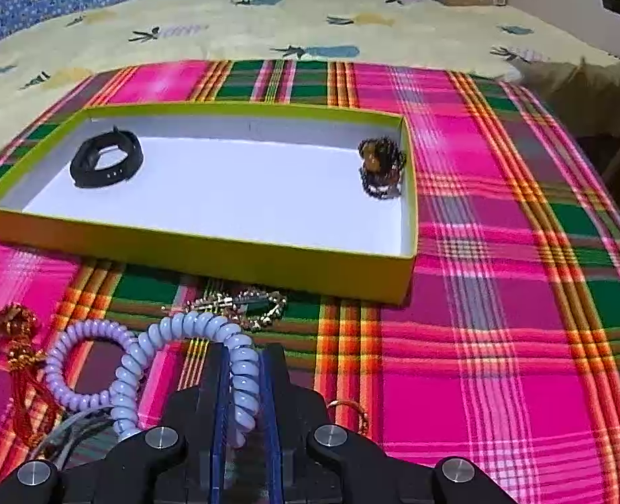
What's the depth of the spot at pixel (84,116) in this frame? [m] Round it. 0.32 m
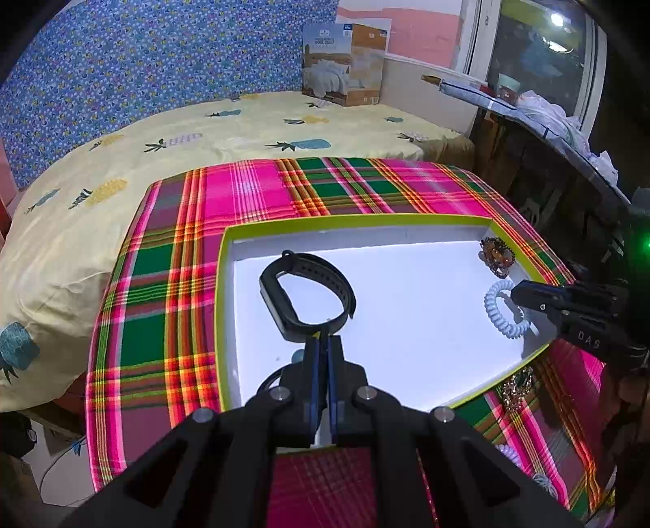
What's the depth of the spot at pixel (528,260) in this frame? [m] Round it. 0.19 m
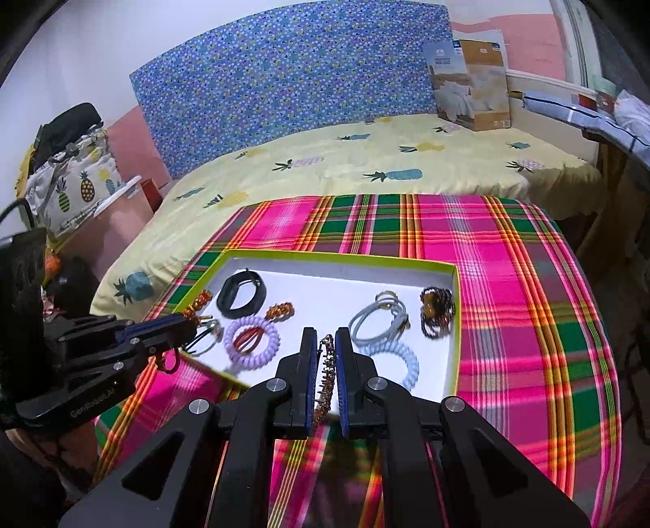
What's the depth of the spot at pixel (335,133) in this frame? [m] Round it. 1.16 m
